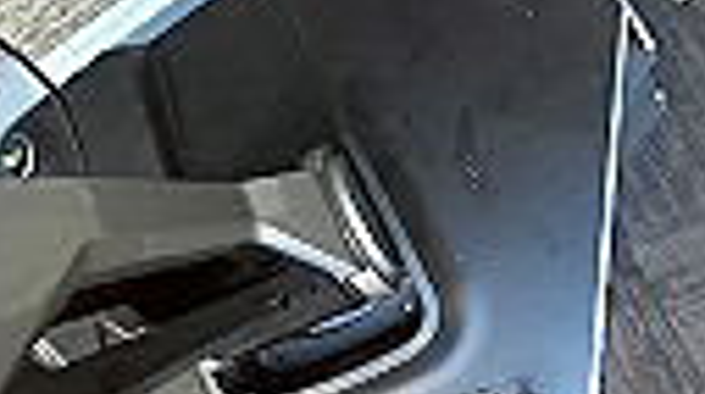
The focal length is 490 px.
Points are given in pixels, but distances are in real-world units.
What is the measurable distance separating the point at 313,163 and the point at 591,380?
0.833 ft

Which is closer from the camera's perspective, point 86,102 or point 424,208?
point 424,208

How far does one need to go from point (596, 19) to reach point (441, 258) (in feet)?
0.723

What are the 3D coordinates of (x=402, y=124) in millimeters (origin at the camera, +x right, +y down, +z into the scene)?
(42, -62, 416)

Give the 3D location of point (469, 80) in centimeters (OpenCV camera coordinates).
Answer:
(9.6, -9.6, 40.3)

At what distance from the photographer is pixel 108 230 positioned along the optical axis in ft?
0.524

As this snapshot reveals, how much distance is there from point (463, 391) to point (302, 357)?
15.3 cm

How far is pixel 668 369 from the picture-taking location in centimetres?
64.8

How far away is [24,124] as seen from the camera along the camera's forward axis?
0.552 meters

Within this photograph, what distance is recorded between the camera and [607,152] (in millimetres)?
369

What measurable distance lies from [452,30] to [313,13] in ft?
0.436

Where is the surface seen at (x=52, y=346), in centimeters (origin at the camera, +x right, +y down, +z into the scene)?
(-31.3, 15.7, 49.2)

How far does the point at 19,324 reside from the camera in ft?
0.384

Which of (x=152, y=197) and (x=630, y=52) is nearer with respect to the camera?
(x=152, y=197)

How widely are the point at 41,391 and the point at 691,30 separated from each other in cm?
76.5

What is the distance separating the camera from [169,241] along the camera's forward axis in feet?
0.624

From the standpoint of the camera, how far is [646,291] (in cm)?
65.1

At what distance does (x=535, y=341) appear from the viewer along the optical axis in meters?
0.372

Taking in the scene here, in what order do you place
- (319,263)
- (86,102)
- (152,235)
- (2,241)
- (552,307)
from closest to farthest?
(2,241) < (152,235) < (319,263) < (552,307) < (86,102)

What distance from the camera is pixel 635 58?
0.381 m

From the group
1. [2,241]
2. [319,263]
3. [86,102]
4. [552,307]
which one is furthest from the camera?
[86,102]

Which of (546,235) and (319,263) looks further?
(546,235)

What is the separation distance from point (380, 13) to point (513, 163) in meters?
0.178
